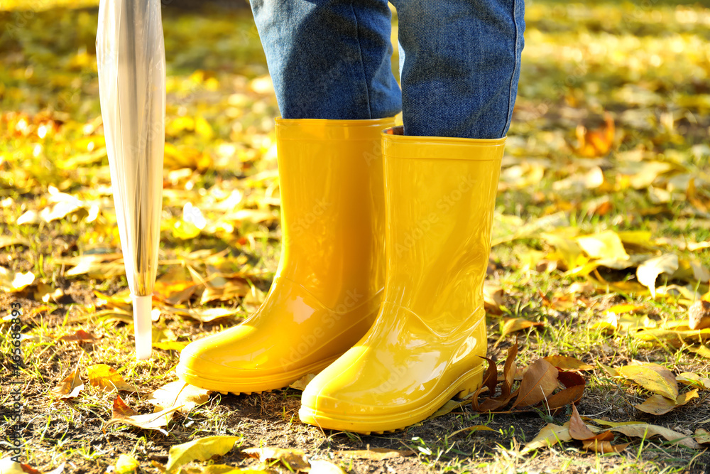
- Estimate the yellow rubber boot at [420, 291]'s real width, not how big it looks in the image.
(a) 3.8 inches
(b) 14.2 inches
(c) 9.1 inches
(d) 5.9 inches
- a
- Estimate the boot shaft at [438, 222]'s real width, not how big it looks in the image.
(a) 3.8 inches
(b) 7.6 inches
- a
- how long is the yellow rubber boot at [420, 291]
(a) 29.8 inches
(b) 11.2 inches
(c) 6.8 inches
(d) 18.3 inches
- b
- Give an estimate of the overall length of the boot shaft at [438, 222].
(a) 2.0 inches
(b) 7.0 inches
(c) 4.6 inches
(d) 3.0 inches
- b
- What's the depth of the boot shaft at [438, 222] in this frame?
(a) 61.4 inches
(b) 17.3 inches
(c) 32.6 inches
- c
- What's the camera's distance to the yellow rubber boot at [420, 291]?
(a) 33.1 inches
(b) 70.1 inches
(c) 15.7 inches
- a
